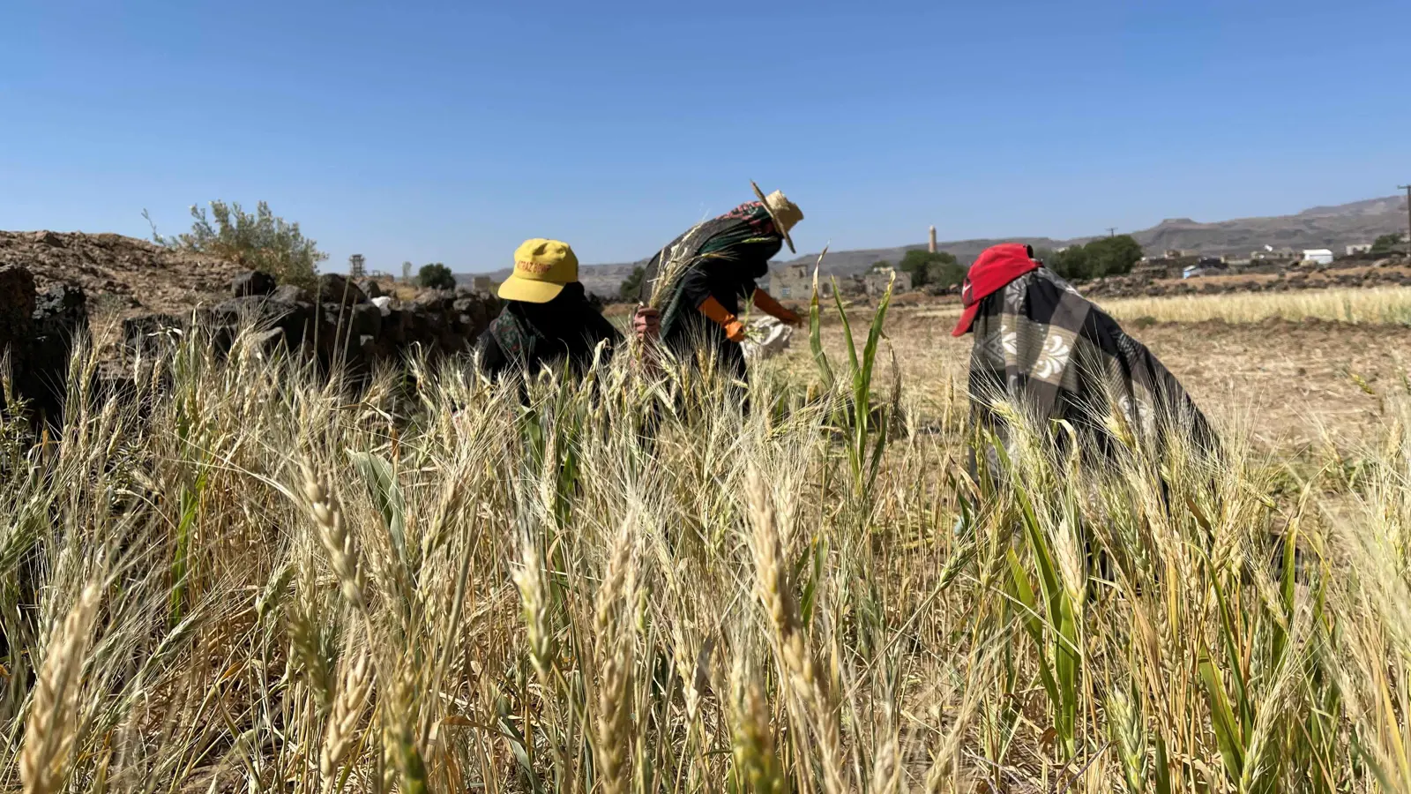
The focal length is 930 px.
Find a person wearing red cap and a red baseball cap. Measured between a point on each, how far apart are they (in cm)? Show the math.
Person wearing red cap: pixel (1065, 359), depth: about 239.7 cm
Red baseball cap: pixel (992, 277), depth: about 261.4 cm
Gap across the image: about 26.8 cm
Depth gap = 261.4 - 239.7 = 21.7 cm
Total distance = sqrt(gap across the image^2 + depth gap^2) = sqrt(26.8^2 + 21.7^2) = 34.5 cm
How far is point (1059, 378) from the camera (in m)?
2.393
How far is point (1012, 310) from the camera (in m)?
2.521
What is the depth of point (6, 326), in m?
2.425
